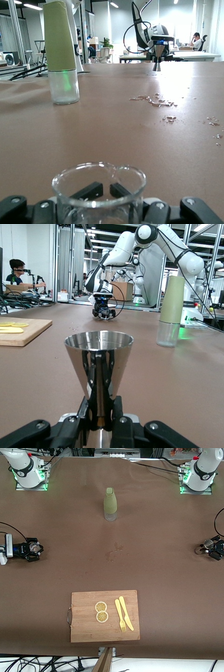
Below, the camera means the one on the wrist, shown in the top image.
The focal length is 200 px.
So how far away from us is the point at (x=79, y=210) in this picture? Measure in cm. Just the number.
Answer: 9.6
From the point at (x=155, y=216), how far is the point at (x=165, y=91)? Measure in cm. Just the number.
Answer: 53.0
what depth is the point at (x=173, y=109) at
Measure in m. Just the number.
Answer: 0.436
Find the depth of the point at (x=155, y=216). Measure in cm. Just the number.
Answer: 10.3
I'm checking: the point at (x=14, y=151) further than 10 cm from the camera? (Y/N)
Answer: Y
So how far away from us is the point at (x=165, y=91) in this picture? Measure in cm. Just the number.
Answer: 60.0
